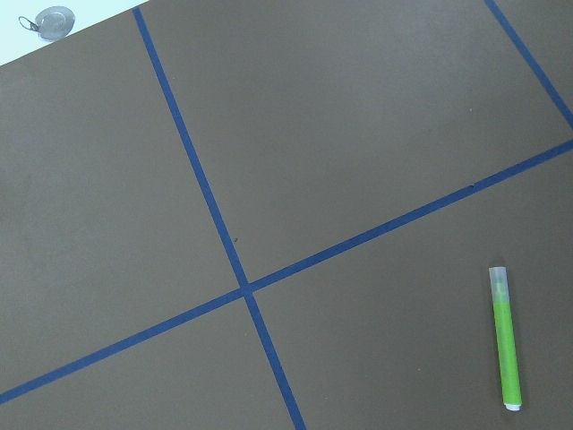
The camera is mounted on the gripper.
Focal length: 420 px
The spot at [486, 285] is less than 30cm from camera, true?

No.

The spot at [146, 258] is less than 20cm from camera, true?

No.

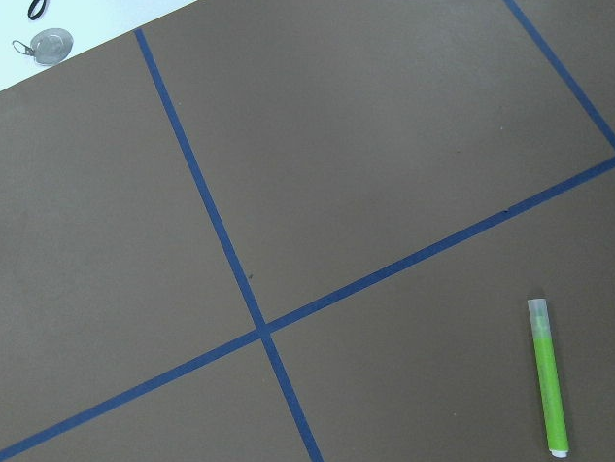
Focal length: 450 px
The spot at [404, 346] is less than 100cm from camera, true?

Yes.

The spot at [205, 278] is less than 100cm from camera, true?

Yes.

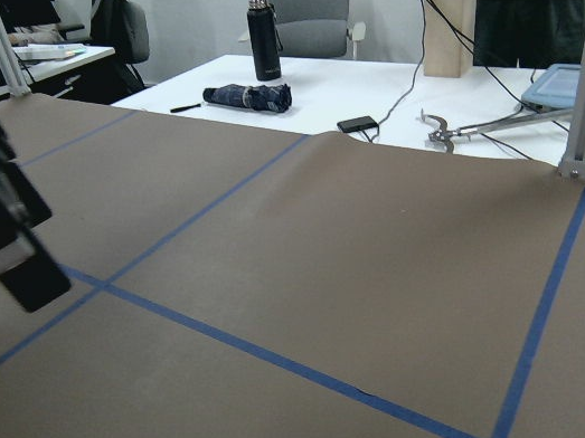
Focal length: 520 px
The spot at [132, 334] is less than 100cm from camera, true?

Yes.

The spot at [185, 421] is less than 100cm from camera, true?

Yes.

